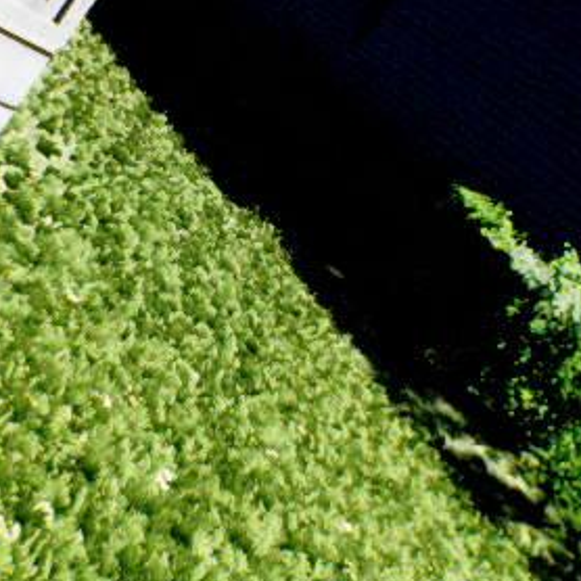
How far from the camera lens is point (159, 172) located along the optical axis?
4803 mm

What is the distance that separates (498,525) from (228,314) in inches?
95.2

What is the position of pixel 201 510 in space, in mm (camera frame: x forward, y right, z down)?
(2626, -351, 803)

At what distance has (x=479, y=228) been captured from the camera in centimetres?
615

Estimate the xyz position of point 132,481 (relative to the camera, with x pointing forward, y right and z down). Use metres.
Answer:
(2.37, -0.56, 0.64)

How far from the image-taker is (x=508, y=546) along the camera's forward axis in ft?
15.9

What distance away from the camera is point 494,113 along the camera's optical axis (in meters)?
10.5

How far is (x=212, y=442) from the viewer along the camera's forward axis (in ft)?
9.70

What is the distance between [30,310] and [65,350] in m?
0.20

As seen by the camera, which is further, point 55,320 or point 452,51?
point 452,51

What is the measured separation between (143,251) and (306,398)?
4.40 ft

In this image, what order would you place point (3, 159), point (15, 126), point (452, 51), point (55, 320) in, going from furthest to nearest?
point (452, 51) → point (15, 126) → point (3, 159) → point (55, 320)

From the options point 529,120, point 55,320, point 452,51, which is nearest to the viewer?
point 55,320

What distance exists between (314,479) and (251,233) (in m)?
2.48

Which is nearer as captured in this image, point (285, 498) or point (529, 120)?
point (285, 498)

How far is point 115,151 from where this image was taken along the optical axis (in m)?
4.41

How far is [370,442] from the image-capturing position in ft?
14.6

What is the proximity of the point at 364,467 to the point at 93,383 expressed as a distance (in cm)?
206

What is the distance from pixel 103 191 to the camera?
3.63 meters

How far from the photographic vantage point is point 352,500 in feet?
12.1

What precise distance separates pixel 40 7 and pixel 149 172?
104 inches

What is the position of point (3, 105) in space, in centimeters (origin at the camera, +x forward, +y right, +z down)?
(206, -96, -62)
